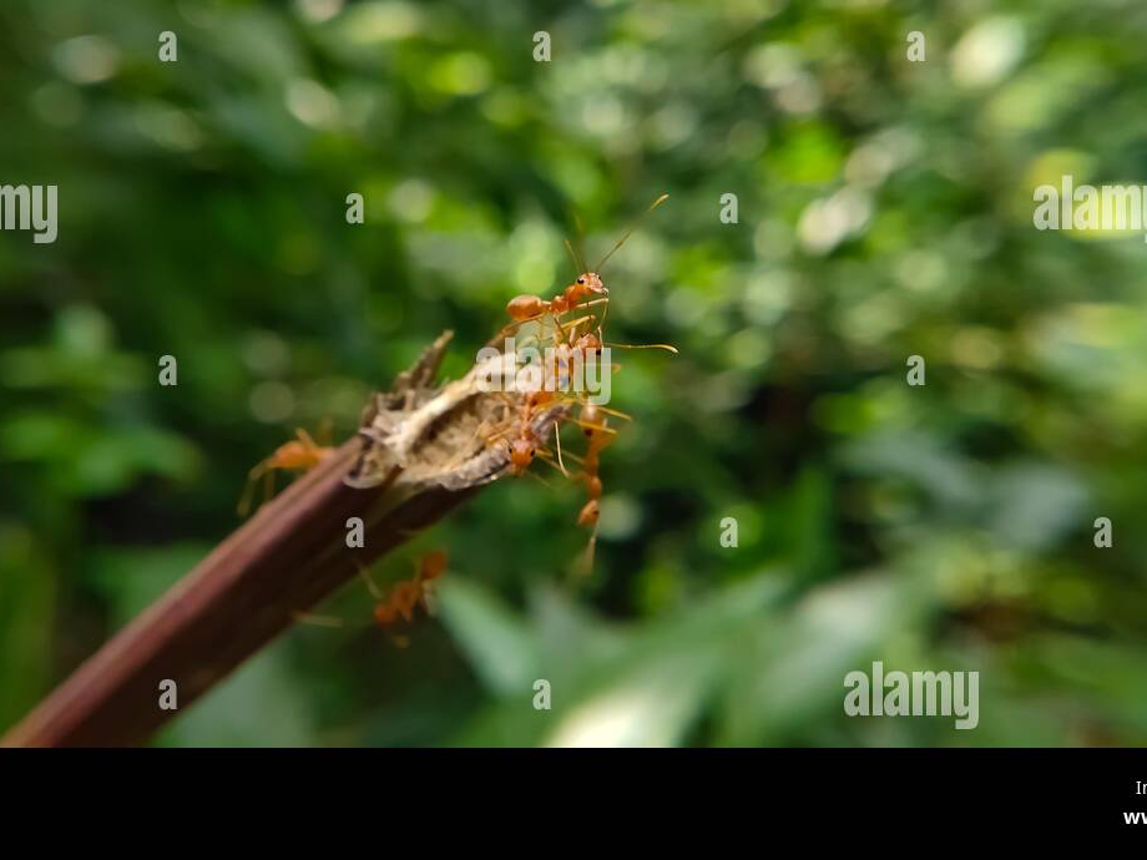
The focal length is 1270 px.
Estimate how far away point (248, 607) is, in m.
0.085
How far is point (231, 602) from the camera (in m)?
0.085
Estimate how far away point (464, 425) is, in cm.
9.3
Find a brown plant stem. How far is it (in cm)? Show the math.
Position in the image: (228, 606)
Edges: (1, 745), (471, 490)
Span in the image = √((471 - 1)² + (745 - 490)²) = 535 px
Physical span ≈ 3.6 cm
Distance from the camera = focal length × physical span / span in the image = 1270 × 3.6 / 535 = 8.5 cm
